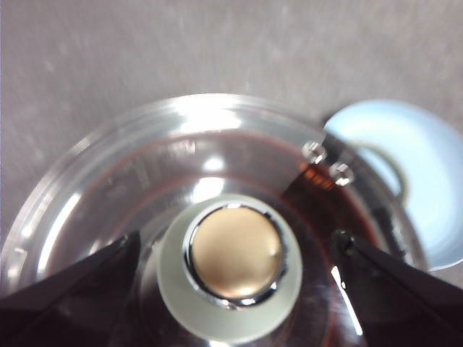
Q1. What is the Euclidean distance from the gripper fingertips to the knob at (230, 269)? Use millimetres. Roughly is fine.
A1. Around 14 mm, I'd say.

